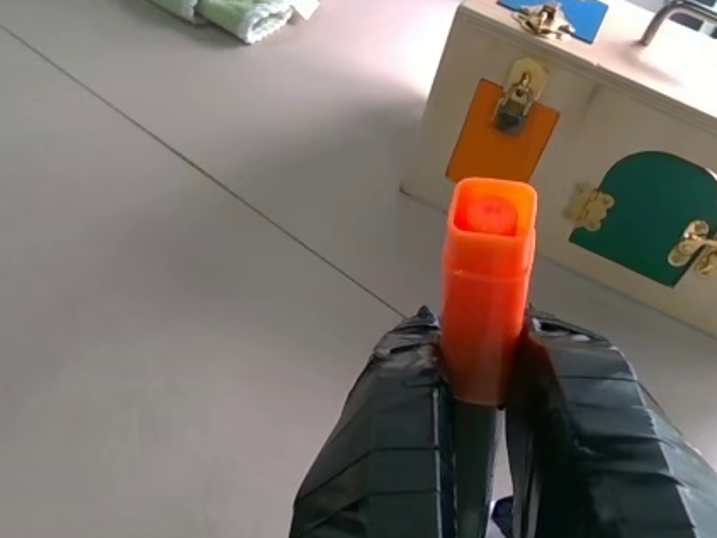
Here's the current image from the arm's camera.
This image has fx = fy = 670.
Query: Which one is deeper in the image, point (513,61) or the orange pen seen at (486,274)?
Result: point (513,61)
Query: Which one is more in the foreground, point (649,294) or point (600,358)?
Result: point (600,358)
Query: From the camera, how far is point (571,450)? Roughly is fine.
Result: 0.06 meters
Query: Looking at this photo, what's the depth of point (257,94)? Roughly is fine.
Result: 0.47 meters
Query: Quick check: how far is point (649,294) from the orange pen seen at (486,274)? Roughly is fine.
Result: 0.35 meters
